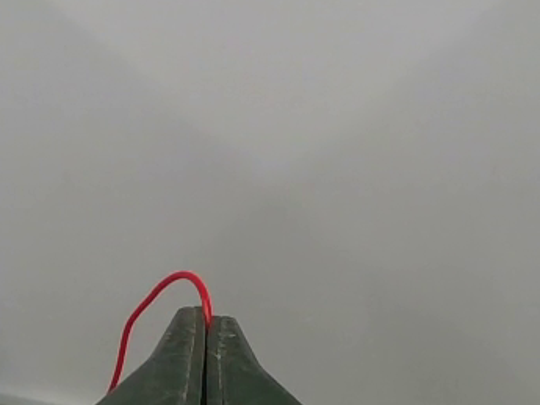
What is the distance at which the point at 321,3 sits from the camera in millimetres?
567

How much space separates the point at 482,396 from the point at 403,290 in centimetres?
17.1

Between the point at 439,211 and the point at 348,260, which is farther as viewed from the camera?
the point at 348,260

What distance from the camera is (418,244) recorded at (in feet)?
2.13

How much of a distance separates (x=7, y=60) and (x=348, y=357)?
0.52 meters

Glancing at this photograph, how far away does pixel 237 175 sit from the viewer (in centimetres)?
66.1

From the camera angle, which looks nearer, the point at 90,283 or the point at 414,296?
the point at 414,296

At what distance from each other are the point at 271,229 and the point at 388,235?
0.13 meters

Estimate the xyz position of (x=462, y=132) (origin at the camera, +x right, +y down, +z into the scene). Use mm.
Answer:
(176, -63, 588)

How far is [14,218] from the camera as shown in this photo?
757mm

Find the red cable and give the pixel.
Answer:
(160, 286)

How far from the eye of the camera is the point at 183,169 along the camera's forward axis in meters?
0.67

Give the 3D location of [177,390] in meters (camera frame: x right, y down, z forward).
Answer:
(-0.014, 0.029, 0.091)

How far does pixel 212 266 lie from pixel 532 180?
351 millimetres

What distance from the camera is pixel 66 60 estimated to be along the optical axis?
646 mm

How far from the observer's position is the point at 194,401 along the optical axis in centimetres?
8.8

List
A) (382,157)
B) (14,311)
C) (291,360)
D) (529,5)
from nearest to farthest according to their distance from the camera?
(529,5), (382,157), (291,360), (14,311)

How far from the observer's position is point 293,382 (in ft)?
2.54
